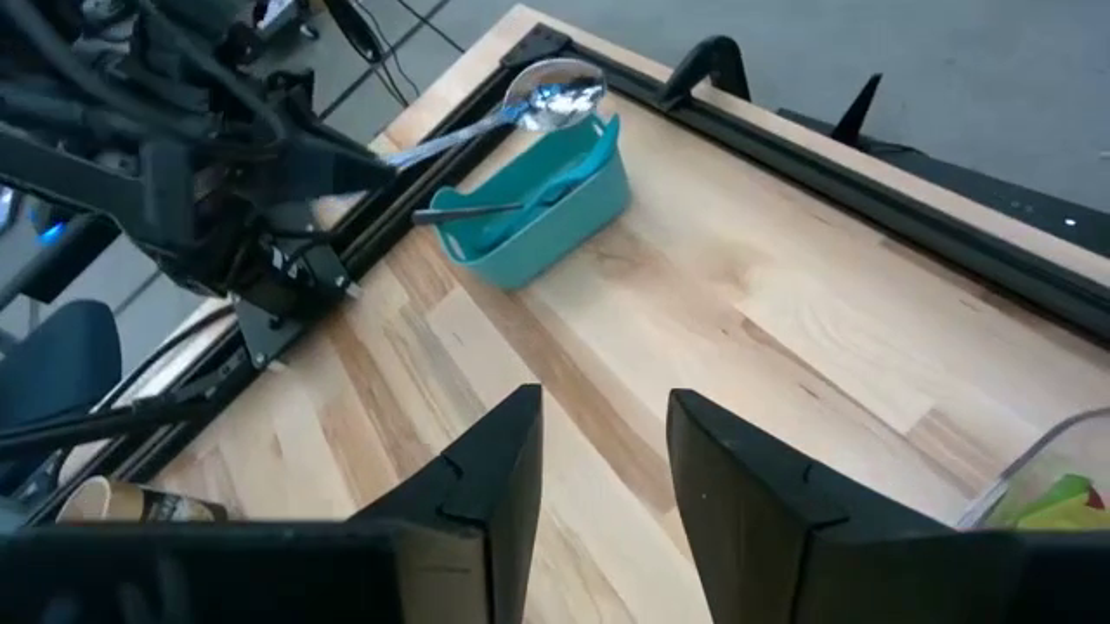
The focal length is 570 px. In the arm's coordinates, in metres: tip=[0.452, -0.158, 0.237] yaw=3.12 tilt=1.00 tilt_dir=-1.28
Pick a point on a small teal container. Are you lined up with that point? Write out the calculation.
Small teal container: at (507, 245)
Where the gripper would land if lowered vertically: (778, 576)
Gap right in the picture ≈ -0.138 m
Gap up in the picture ≈ 0.225 m
Picture right, in the arm's axes = (cos(yaw), sin(yaw)) = (cos(3.12), sin(3.12)) = (-1.000, 0.022)
Picture up, in the arm's axes = (-sin(yaw), cos(yaw)) = (-0.022, -1.000)
Move = gap right · picture right + gap up · picture up = -0.138 · (-1.000, 0.022) + 0.225 · (-0.022, -1.000) = (0.133, -0.228) m
New position = tip + move = (0.452, -0.158) + (0.133, -0.228) = (0.585, -0.386) m
Distance to move = √(0.133² + (-0.228)²) = 0.264 m
Lined up (within 0.02 m)? 0.264 ≥ 0.02, so no
